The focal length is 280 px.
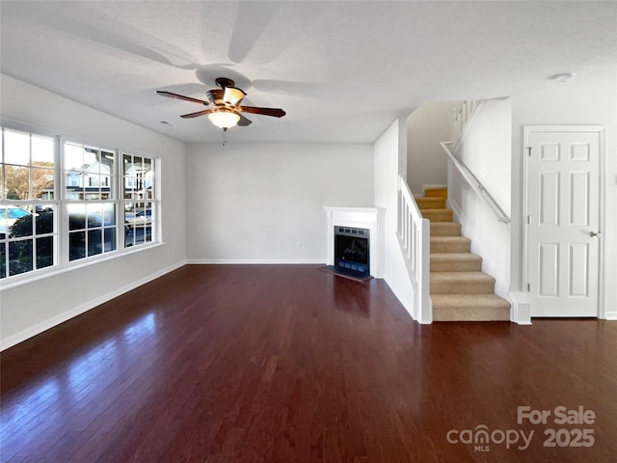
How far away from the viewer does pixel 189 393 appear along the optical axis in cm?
199

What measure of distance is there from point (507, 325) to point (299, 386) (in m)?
2.49

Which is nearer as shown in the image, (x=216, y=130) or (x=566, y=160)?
(x=566, y=160)

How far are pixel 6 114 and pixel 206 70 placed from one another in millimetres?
1975

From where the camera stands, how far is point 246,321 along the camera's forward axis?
127 inches

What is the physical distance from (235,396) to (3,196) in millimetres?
2944

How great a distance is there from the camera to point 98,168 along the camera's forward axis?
3.88 metres

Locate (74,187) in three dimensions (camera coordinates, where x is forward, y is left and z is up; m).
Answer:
(3.49, 2.88, 0.54)

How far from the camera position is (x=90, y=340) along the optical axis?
276 centimetres

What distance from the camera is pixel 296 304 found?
376 cm

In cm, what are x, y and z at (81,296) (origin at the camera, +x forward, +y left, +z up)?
(346, 277, -79)

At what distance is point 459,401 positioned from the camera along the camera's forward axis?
191 centimetres

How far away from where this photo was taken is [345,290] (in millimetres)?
4336

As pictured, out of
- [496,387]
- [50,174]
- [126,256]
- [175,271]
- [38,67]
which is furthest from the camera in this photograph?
[175,271]

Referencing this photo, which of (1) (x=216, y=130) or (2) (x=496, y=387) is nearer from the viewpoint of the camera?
(2) (x=496, y=387)

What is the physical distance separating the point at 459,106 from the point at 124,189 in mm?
5448

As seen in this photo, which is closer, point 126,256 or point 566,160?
point 566,160

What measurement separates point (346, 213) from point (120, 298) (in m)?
3.92

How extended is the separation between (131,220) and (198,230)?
5.27ft

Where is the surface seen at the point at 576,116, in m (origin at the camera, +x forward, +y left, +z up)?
(3.21, -3.03, 1.30)

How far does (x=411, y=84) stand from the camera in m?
2.88

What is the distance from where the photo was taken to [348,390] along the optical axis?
2020 mm

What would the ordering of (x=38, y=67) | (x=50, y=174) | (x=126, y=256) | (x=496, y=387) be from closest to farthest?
(x=496, y=387) → (x=38, y=67) → (x=50, y=174) → (x=126, y=256)
